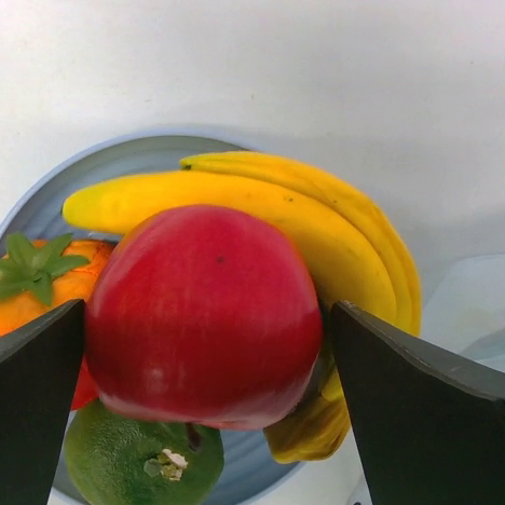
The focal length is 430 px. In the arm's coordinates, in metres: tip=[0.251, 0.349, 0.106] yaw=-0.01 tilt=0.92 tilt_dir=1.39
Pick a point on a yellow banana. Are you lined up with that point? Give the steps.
Yellow banana: pixel (346, 267)
Going straight down, the gripper lands at: (203, 301)
Offset right in the image: about 0.057 m
Offset up in the image: about 0.012 m
Image right, in the arm's axes = (cos(yaw), sin(yaw)) = (cos(-0.01), sin(-0.01)) = (1.000, -0.010)
Image up, in the arm's axes = (-sin(yaw), cos(yaw)) = (0.010, 1.000)
Move = offset right * image right + offset up * image up = 0.057 * (1.000, -0.010) + 0.012 * (0.010, 1.000) = (0.057, 0.011) m
Target = tip + move = (0.251, 0.349) + (0.057, 0.011) = (0.308, 0.360) m
Length of the move = sqrt(0.057^2 + 0.011^2) = 0.058 m
Lined up (within 0.02 m)? 0.058 >= 0.02, so no
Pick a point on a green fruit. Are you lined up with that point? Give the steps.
Green fruit: pixel (135, 468)
Going straight down, the gripper lands at: (203, 301)
Offset right in the image: about -0.023 m
Offset up in the image: about -0.069 m
Image right, in the arm's axes = (cos(yaw), sin(yaw)) = (cos(-0.01), sin(-0.01)) = (1.000, -0.010)
Image up, in the arm's axes = (-sin(yaw), cos(yaw)) = (0.010, 1.000)
Move = offset right * image right + offset up * image up = -0.023 * (1.000, -0.010) + (-0.069) * (0.010, 1.000) = (-0.024, -0.069) m
Target = tip + move = (0.251, 0.349) + (-0.024, -0.069) = (0.227, 0.280) m
Length of the move = sqrt((-0.024)^2 + (-0.069)^2) = 0.073 m
Lined up (within 0.02 m)? 0.073 >= 0.02, so no
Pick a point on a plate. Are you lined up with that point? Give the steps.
Plate: pixel (253, 474)
Going straight down, the gripper lands at: (203, 301)
Offset right in the image: about 0.041 m
Offset up in the image: about -0.102 m
Image right, in the arm's axes = (cos(yaw), sin(yaw)) = (cos(-0.01), sin(-0.01)) = (1.000, -0.010)
Image up, in the arm's axes = (-sin(yaw), cos(yaw)) = (0.010, 1.000)
Move = offset right * image right + offset up * image up = 0.041 * (1.000, -0.010) + (-0.102) * (0.010, 1.000) = (0.040, -0.102) m
Target = tip + move = (0.251, 0.349) + (0.040, -0.102) = (0.291, 0.247) m
Length of the move = sqrt(0.040^2 + (-0.102)^2) = 0.110 m
Lined up (within 0.02 m)? 0.110 >= 0.02, so no
